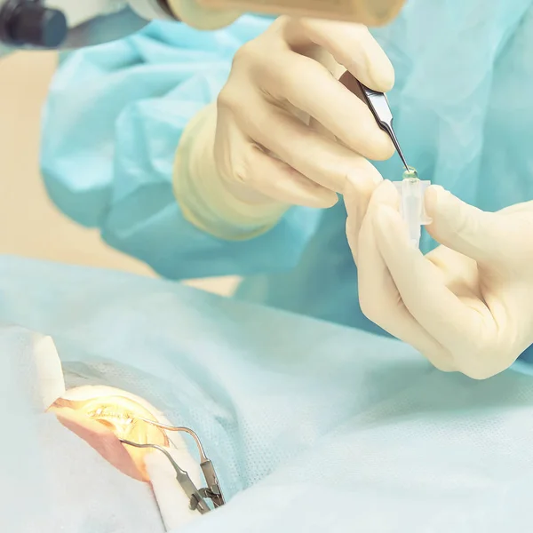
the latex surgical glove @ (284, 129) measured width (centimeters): 10.4
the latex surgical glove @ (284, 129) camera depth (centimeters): 71.1
